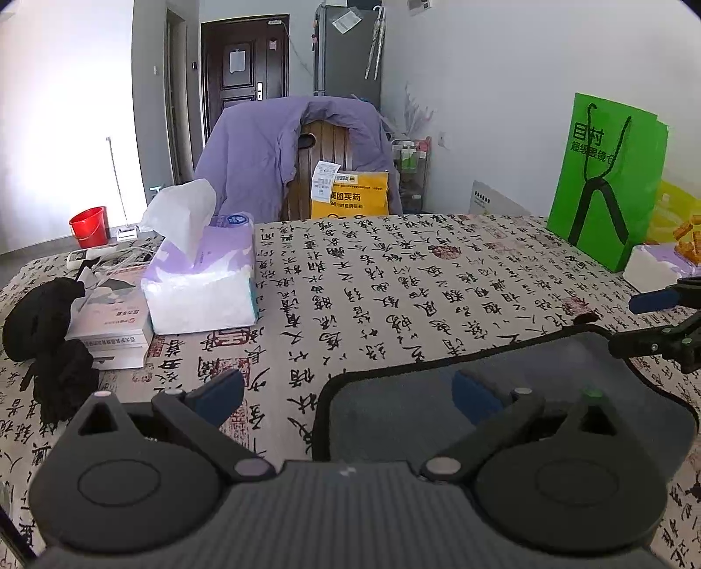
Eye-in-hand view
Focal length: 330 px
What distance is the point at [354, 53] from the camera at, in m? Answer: Estimated at 2.302 m.
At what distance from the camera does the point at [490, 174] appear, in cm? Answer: Its depth is about 132.1 cm.
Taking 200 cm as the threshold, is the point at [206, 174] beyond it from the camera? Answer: No.
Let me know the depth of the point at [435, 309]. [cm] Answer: Close to 32.4 cm.
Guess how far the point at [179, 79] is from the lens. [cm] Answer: Maybe 285.3 cm.
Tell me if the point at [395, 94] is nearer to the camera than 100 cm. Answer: No.
